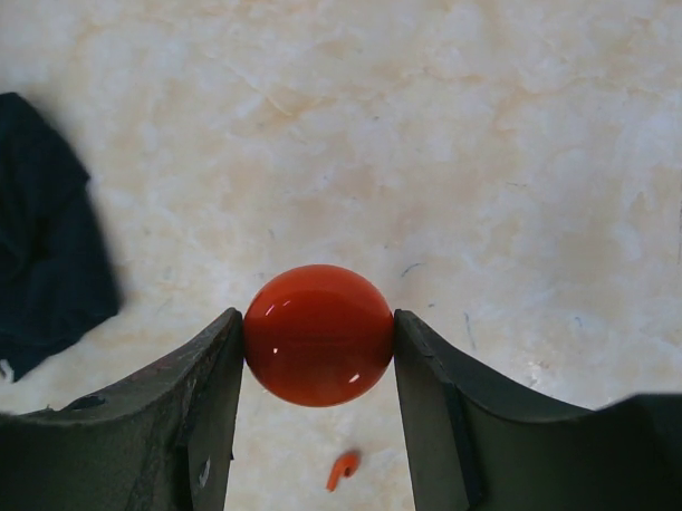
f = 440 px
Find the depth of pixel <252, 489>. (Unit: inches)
12.3 inches.
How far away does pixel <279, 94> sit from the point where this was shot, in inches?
12.7 inches.
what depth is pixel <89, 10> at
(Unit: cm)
36.6 centimetres.
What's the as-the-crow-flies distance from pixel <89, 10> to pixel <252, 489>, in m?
0.409 metres.
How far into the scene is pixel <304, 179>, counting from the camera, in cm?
31.6 centimetres.
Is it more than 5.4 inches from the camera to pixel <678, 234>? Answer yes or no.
Yes.
